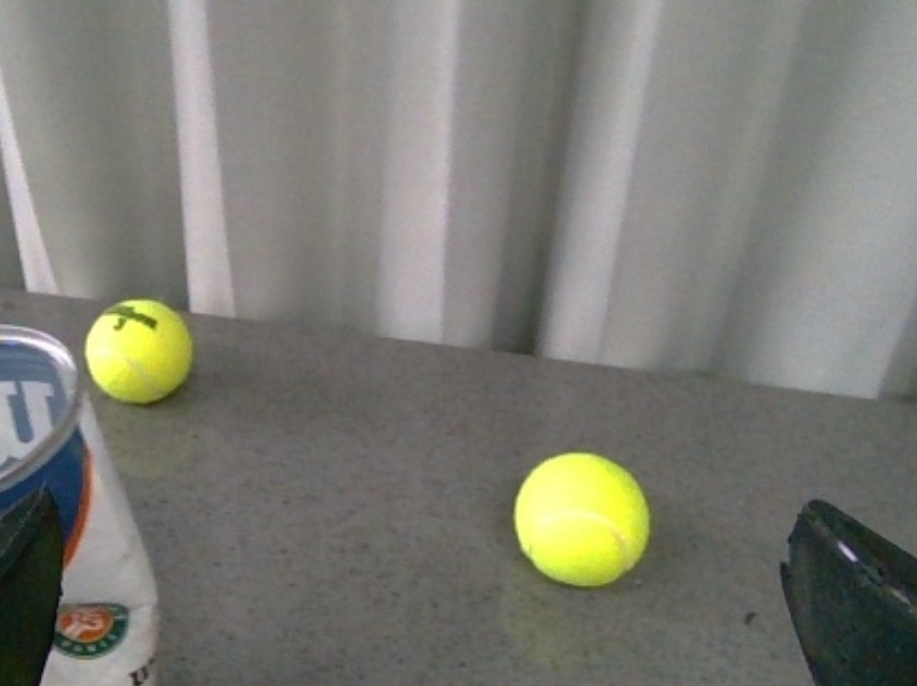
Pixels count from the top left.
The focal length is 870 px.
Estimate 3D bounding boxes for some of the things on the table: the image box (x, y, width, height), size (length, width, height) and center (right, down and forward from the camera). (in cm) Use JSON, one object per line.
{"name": "yellow tennis ball", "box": [514, 453, 135, 135], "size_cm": [6.4, 4.1, 6.3], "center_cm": [6.0, 10.0, 46.2]}

